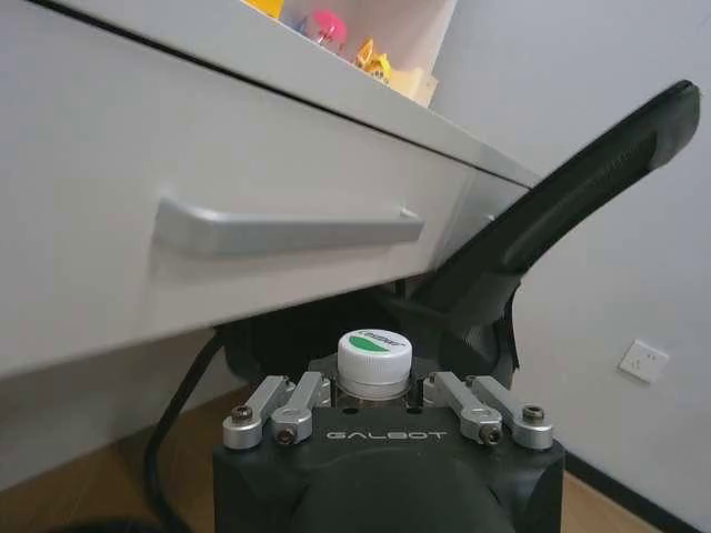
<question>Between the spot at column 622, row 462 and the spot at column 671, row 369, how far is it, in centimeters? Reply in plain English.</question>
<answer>The Euclidean distance from the spot at column 671, row 369 to the spot at column 622, row 462 measures 29.5 cm.</answer>
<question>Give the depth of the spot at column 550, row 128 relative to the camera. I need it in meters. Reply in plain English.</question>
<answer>The camera is separated from the spot at column 550, row 128 by 1.158 m.</answer>
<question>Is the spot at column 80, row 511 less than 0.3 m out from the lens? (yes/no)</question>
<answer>no</answer>
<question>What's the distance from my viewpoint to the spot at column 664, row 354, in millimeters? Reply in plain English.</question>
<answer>Relative to the camera, the spot at column 664, row 354 sits at a depth of 1091 mm.</answer>
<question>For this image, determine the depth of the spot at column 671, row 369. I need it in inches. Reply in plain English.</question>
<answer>In this image, the depth of the spot at column 671, row 369 is roughly 43.0 in.</answer>
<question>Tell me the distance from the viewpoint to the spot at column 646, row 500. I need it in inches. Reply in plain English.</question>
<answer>The spot at column 646, row 500 has a depth from the camera of 45.5 in.</answer>
